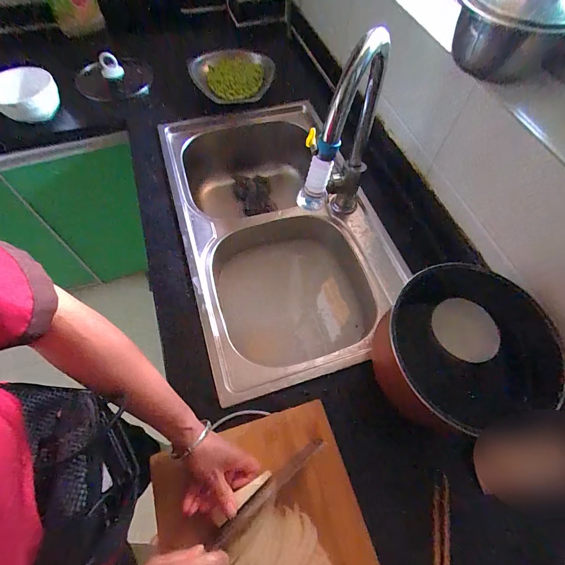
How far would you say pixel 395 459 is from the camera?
0.489 m

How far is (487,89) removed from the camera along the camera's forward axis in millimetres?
495

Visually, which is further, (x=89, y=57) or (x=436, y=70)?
(x=89, y=57)

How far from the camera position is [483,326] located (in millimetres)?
507

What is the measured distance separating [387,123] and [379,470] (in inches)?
26.66

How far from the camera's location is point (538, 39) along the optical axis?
1.441 feet

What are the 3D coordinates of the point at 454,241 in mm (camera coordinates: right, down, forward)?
(358, -86, 675)

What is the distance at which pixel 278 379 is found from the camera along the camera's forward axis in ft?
1.753

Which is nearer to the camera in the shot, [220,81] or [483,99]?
[483,99]

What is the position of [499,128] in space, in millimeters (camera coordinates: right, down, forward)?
(356, -252, 532)

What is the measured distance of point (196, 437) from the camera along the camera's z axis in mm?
404

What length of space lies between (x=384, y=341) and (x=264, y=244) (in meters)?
0.337

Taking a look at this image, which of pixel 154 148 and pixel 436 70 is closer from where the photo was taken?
pixel 436 70

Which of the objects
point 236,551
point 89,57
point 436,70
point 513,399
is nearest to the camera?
point 236,551

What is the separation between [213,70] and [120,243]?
566mm

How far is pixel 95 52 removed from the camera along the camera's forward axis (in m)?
0.825

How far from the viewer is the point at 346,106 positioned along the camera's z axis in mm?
379

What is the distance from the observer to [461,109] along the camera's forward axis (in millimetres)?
541

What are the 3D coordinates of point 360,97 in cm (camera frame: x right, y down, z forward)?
(12.3, -29.3, 51.1)

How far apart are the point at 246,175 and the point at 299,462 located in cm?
75.9

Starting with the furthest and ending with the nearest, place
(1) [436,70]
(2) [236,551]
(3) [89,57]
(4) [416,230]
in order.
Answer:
1. (3) [89,57]
2. (4) [416,230]
3. (1) [436,70]
4. (2) [236,551]

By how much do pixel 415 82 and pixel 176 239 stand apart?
21.93 inches

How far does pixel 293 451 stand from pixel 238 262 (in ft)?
1.316
